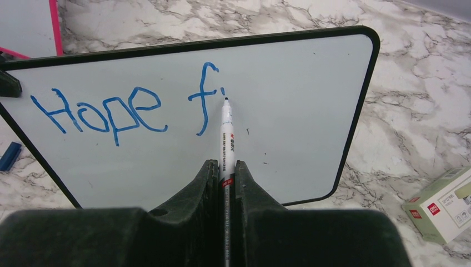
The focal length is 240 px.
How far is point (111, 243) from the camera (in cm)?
3.1
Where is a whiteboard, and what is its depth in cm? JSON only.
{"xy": [126, 144], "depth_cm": 21.5}
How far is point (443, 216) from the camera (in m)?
0.310
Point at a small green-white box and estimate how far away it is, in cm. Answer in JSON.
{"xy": [437, 208], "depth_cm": 31.2}
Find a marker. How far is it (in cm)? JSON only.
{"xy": [226, 156], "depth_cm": 13.0}
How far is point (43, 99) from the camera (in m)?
0.180
